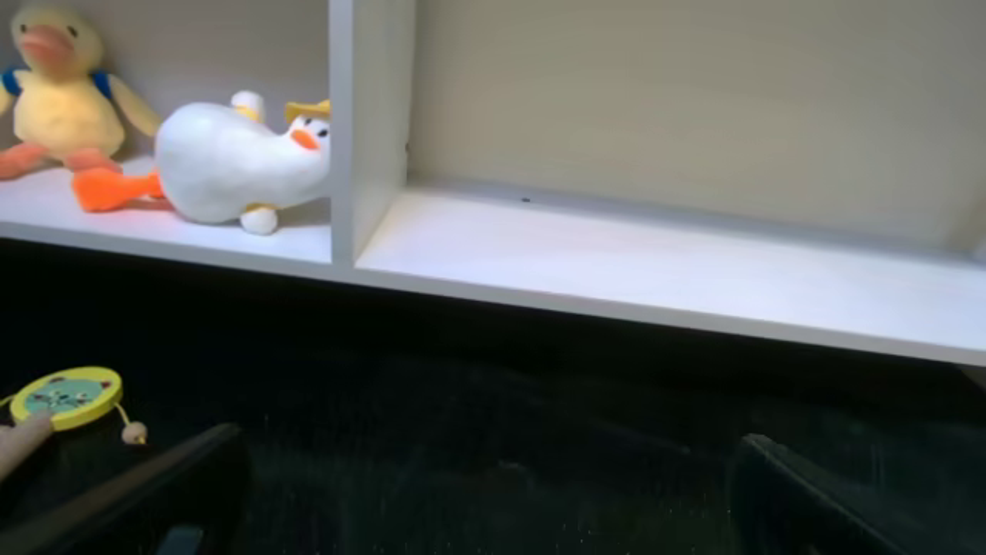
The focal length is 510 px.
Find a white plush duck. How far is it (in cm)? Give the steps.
Pixel: (241, 171)
Endpoints: (197, 221), (209, 104)
Size in the image = √((209 − 197)² + (221 − 104)²) = 118 px
Actual size ≈ 7.4 cm
Depth = focal length × actual size / size in the image = 510 × 7.4 / 118 = 32.0 cm
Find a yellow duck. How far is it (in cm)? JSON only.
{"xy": [63, 94], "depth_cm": 36.6}
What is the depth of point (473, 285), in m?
0.310
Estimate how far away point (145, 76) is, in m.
0.412
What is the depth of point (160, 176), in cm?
31.7
